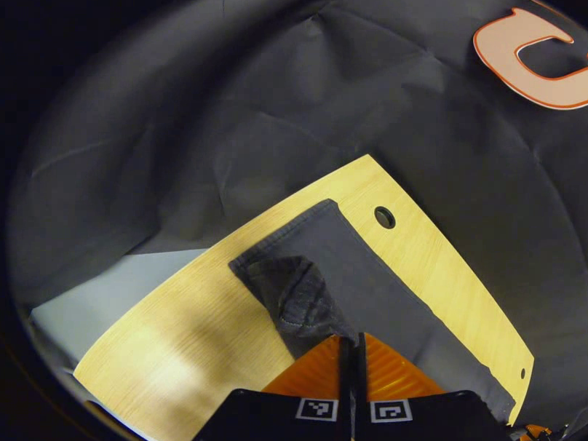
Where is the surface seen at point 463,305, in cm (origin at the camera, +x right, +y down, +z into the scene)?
(36.8, 21.5, 38.3)

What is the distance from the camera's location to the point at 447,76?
0.966 feet

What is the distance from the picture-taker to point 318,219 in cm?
34.7

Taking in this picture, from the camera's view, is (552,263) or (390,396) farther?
(552,263)

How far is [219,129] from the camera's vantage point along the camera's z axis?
0.53 m

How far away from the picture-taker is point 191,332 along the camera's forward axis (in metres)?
0.21

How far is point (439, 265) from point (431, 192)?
0.626 ft

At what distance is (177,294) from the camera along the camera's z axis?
0.738 ft

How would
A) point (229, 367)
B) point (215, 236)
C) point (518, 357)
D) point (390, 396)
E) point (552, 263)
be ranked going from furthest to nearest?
point (215, 236), point (518, 357), point (552, 263), point (229, 367), point (390, 396)

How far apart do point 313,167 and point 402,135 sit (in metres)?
0.26

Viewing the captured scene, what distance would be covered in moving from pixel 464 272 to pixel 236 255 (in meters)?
0.52

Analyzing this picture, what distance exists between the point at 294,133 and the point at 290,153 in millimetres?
67

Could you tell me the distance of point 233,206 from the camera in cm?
76.2

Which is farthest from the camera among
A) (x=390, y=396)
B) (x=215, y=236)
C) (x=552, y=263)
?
(x=215, y=236)

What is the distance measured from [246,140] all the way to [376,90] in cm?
34.2

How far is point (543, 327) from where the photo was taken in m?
0.32

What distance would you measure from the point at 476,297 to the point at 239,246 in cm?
55.5

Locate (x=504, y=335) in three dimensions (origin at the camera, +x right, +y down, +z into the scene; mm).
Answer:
(583, 381, 382)

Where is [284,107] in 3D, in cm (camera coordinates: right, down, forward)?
(-4.0, -30.5, 50.1)

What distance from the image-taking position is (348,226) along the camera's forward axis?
366mm

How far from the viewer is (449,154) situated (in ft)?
1.26

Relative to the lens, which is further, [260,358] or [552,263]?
[552,263]

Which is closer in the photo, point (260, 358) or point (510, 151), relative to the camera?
point (260, 358)
